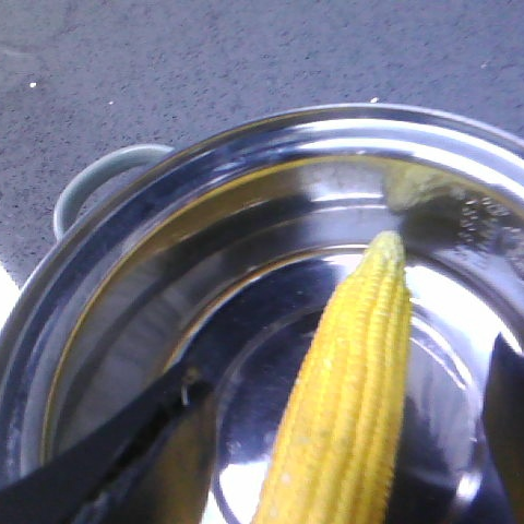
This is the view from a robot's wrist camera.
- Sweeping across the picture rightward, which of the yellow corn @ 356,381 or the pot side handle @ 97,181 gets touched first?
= the pot side handle
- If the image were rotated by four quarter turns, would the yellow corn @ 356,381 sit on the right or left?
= right
